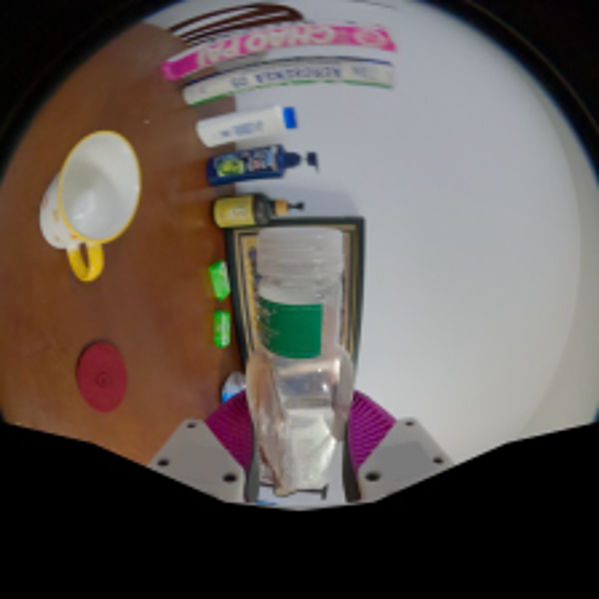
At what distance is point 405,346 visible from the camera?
0.699 meters

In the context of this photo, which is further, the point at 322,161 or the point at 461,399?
the point at 461,399

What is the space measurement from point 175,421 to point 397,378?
2.320 feet

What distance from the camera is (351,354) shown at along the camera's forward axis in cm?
65.4

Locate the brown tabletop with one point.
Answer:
(108, 295)

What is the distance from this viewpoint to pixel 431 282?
2.023 feet

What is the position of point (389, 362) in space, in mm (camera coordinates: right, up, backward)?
(296, -215, -726)

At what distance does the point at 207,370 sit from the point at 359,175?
60.2 centimetres

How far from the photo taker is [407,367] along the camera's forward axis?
0.727m

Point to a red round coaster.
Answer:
[105, 373]

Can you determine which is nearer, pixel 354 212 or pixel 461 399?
pixel 354 212

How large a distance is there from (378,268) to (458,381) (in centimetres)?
60.0

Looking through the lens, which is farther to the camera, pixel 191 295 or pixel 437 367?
pixel 437 367

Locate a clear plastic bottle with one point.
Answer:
(295, 322)

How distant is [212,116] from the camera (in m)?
0.379

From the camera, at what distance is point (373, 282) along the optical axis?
638 millimetres

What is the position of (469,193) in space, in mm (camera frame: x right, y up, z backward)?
(505, 313, -506)

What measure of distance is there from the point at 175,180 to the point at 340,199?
0.408 m

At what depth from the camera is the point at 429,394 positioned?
2.509ft

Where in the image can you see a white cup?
(89, 188)

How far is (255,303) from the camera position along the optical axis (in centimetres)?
61.2
